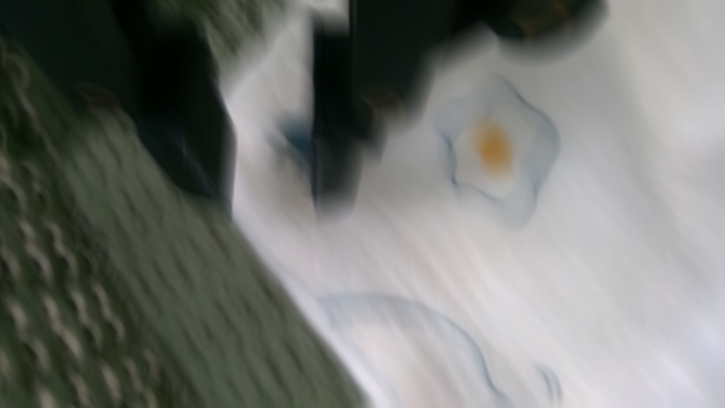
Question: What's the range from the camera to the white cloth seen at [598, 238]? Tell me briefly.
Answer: Somewhere near 10cm.

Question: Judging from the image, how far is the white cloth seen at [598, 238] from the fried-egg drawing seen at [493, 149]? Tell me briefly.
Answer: Around 3cm.

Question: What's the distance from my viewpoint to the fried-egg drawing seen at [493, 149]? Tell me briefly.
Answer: About 11cm.

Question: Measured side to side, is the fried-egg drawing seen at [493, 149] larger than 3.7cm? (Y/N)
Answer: N

